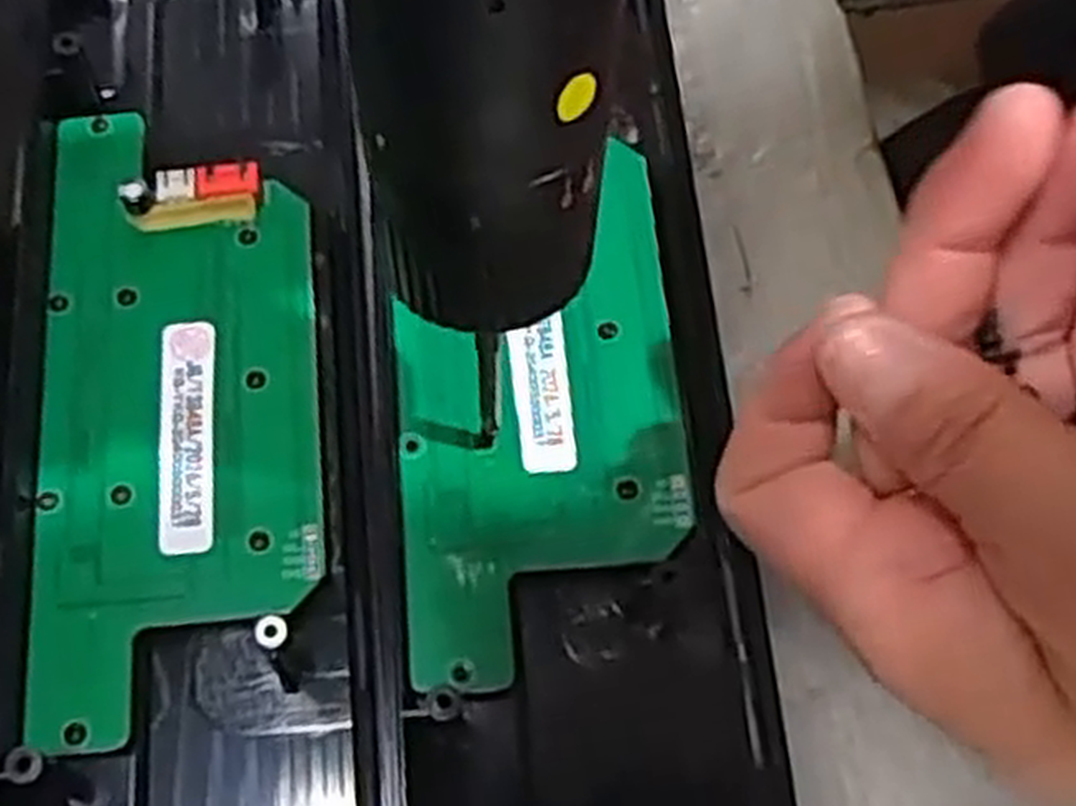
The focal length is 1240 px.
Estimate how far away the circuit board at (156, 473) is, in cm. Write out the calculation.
Edge pixels: (140, 114), (107, 752)
Real span ~ 12.6 cm
Apparent span = sqrt((140 - 107)**2 + (752 - 114)**2) = 639 px
Depth = focal length * real span / apparent span = 1240 * 12.6 / 639 = 24.5 cm
